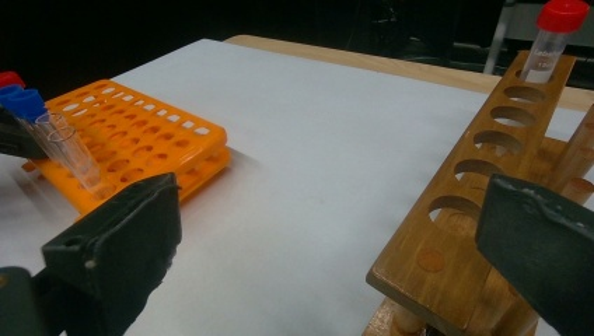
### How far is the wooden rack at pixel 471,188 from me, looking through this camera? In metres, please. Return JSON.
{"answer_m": 0.137}

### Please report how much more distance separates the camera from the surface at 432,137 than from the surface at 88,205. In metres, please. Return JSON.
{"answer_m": 0.093}

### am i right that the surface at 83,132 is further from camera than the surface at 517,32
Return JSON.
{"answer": false}

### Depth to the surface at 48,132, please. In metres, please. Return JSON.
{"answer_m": 0.194}

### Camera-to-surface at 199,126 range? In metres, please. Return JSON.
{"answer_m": 0.280}

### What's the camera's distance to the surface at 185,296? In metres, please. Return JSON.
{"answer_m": 0.205}

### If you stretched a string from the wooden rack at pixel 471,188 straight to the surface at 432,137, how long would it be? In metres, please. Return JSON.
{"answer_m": 0.181}

